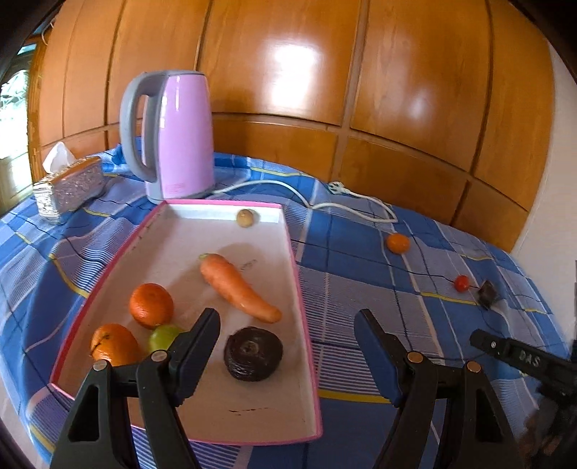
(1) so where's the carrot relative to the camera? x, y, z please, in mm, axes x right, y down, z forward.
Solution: (-65, 19, 199)
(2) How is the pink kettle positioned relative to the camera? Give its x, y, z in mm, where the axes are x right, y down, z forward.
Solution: (-188, -144, 320)
